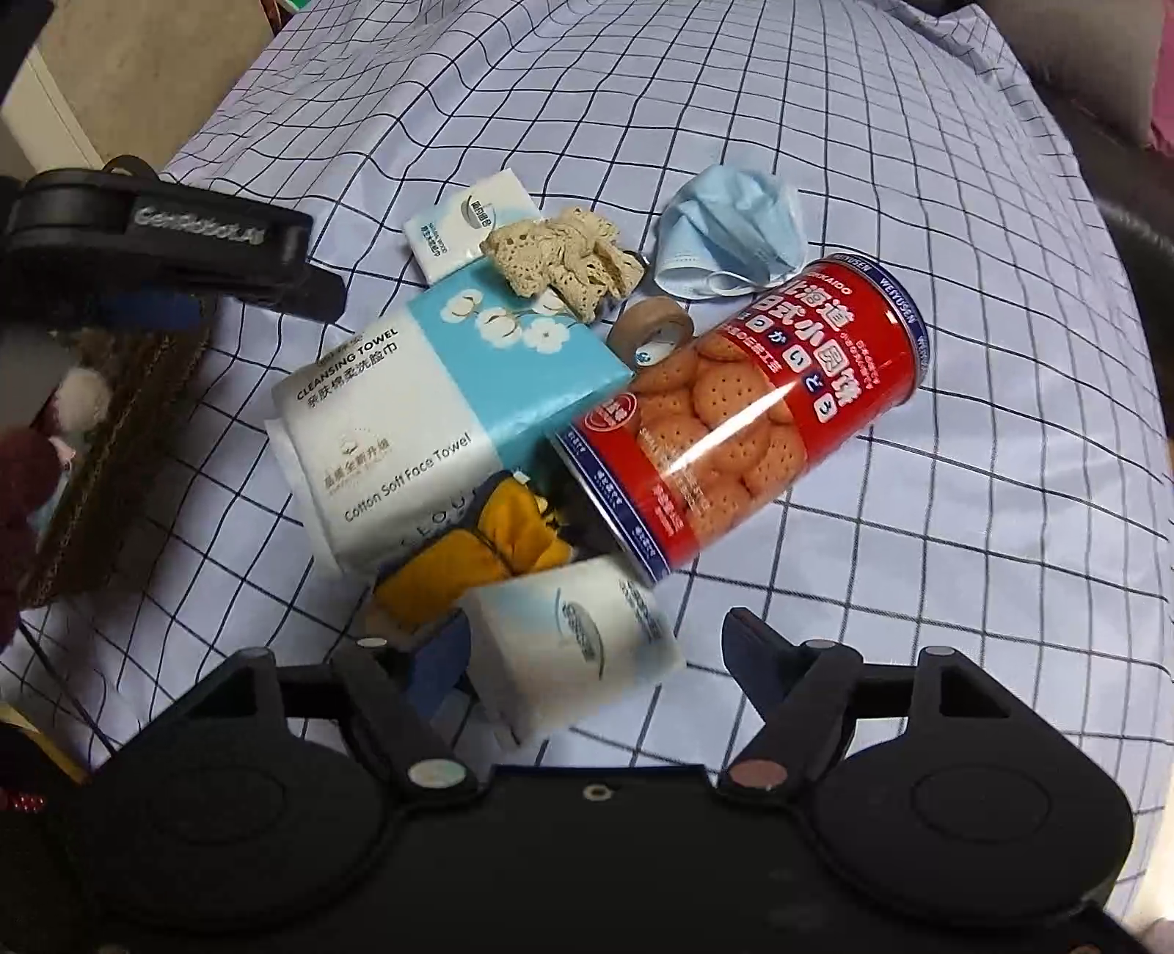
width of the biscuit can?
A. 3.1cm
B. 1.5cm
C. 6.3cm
C
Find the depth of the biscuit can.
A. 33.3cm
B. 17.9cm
B
